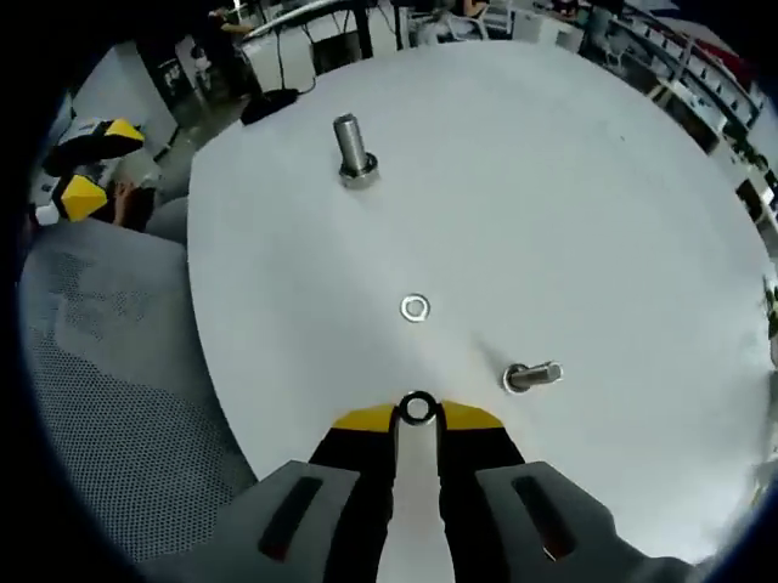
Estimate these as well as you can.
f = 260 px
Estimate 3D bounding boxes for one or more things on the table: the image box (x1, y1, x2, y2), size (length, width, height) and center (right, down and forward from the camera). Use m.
silver metal bolt: [502, 361, 563, 394]; [0.017, 0.014, 0.061]; [0.071, 0.044, 0.112] m

